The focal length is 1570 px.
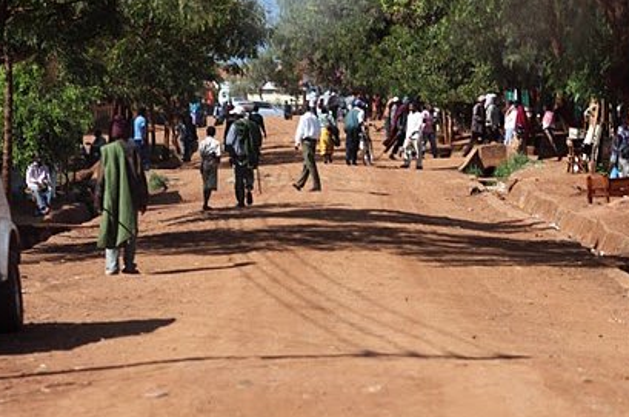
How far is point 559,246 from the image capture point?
2520 cm

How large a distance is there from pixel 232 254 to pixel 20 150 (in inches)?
620

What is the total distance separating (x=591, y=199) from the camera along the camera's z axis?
29.4 meters

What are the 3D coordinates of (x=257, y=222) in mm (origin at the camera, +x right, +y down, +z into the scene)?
(-980, 238, 27255)

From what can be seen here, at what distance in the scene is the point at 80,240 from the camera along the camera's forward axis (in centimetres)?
2630

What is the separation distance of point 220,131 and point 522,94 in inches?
1054

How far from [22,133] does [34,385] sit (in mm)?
25663

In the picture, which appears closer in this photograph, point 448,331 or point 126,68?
point 448,331

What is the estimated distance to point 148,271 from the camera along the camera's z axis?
20027mm

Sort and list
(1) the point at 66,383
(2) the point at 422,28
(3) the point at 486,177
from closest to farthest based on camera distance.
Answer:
(1) the point at 66,383 → (3) the point at 486,177 → (2) the point at 422,28

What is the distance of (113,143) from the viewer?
726 inches

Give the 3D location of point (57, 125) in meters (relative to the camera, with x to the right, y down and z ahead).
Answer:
(-5.92, -1.92, 36.67)

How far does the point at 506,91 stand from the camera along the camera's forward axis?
5733 centimetres

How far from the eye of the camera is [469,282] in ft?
62.6

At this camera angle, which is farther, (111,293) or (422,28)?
(422,28)

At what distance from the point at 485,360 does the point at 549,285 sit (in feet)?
24.5

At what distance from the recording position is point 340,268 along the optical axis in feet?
65.1

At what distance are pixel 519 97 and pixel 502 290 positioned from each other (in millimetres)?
33830

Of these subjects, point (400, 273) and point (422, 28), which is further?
point (422, 28)

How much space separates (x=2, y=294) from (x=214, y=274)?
5348 mm

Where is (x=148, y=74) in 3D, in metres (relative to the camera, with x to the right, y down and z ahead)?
(-5.30, -4.28, 50.58)

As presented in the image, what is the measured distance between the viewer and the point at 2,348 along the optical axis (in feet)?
44.8

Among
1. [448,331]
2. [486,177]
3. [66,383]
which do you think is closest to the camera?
[66,383]
